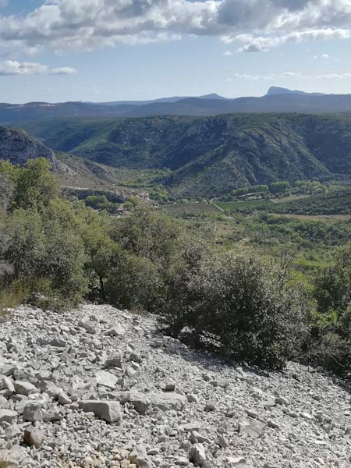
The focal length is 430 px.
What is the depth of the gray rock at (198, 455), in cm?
635.2
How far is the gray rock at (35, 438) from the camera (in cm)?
593.4
